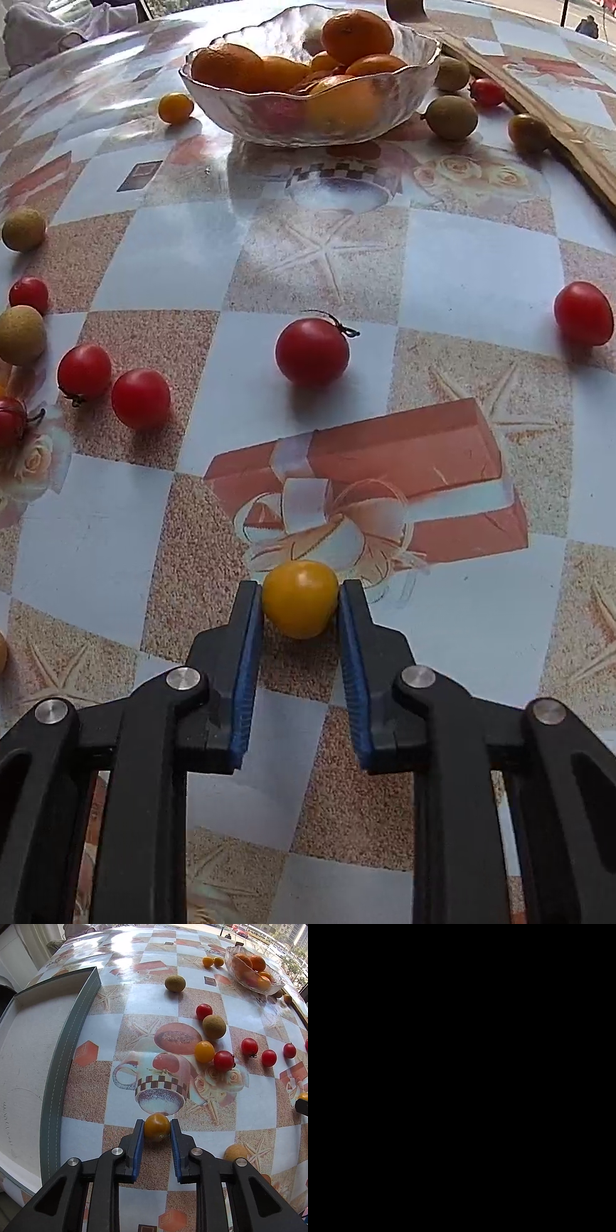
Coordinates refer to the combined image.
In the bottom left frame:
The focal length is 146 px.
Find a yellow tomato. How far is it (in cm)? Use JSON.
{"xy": [156, 1127], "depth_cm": 11.0}
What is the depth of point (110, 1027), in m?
0.154
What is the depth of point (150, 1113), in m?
0.134
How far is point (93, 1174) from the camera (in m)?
0.064
